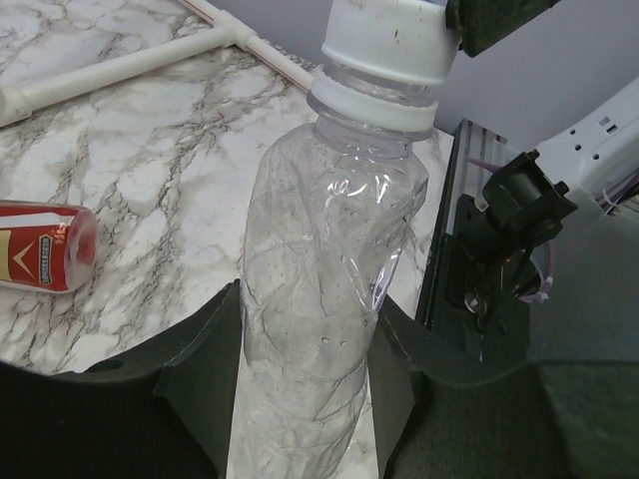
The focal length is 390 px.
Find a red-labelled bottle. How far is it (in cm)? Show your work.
Position in the image: (47, 239)
Edges: (44, 290), (50, 205)
Span in the image = √((50 - 44)² + (290 - 205)²) = 85 px
Physical span ≈ 6.5 cm
Depth = focal length · physical span / span in the image = 390 · 6.5 / 85 = 29.8 cm
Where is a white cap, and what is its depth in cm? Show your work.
Position in the image: (397, 40)
Edges: (328, 23), (457, 50)
Span in the image = √((457 - 328)² + (50 - 23)²) = 132 px
Physical span ≈ 2.8 cm
Depth = focal length · physical span / span in the image = 390 · 2.8 / 132 = 8.3 cm
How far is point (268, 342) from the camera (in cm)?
12.1
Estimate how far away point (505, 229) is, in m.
0.439
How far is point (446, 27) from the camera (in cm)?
7.7
